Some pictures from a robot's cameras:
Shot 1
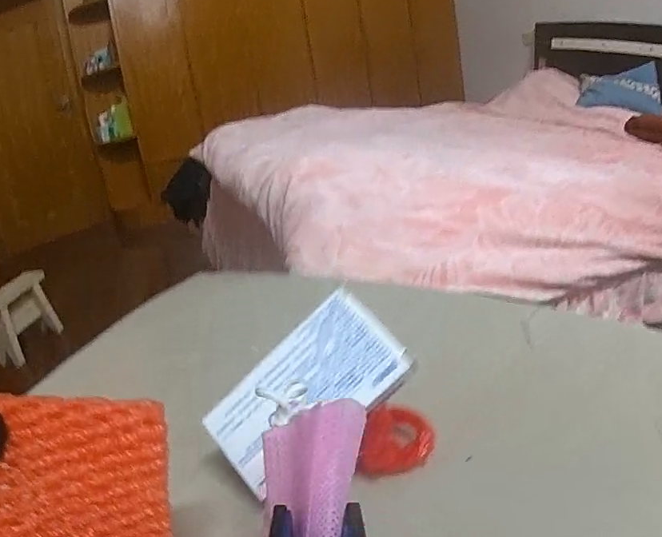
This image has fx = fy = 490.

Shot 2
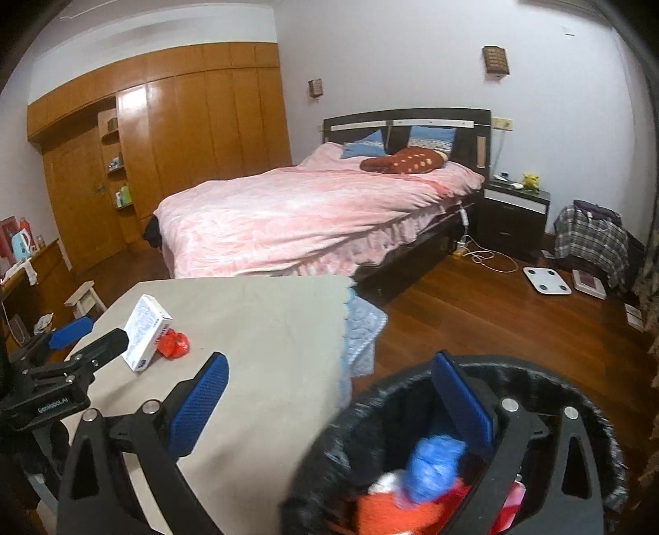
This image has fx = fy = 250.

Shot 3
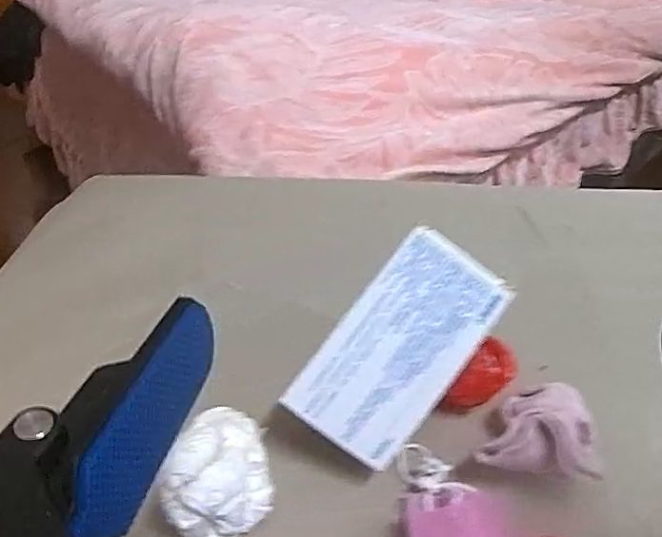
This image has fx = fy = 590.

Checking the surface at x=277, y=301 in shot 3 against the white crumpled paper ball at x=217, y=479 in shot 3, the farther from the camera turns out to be the surface at x=277, y=301 in shot 3.
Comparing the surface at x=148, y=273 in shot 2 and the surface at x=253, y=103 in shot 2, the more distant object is the surface at x=253, y=103 in shot 2.
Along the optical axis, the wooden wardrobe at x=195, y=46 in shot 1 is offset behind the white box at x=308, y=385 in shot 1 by 254.1 cm.
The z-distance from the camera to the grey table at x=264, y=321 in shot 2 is 37.6 cm.
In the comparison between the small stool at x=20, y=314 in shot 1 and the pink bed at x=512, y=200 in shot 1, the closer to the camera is the pink bed.
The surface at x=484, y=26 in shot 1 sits 307.9 cm from the camera.
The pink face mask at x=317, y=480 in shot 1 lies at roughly 10.7 cm from the camera.
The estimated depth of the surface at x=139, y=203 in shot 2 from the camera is 227.8 cm.
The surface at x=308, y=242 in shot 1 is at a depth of 65.0 cm.
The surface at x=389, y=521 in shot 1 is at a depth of 22.2 cm.
